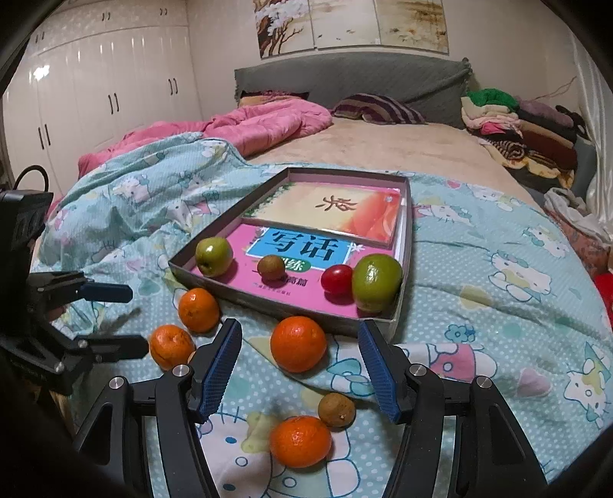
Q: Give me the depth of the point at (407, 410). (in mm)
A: 60
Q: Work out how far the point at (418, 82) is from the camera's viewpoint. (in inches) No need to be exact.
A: 51
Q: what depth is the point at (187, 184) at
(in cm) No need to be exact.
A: 46
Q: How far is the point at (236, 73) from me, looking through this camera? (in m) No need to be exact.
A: 1.79
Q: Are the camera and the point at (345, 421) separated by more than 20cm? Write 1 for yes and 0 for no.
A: 0
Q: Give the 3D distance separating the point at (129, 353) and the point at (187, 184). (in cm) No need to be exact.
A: 44
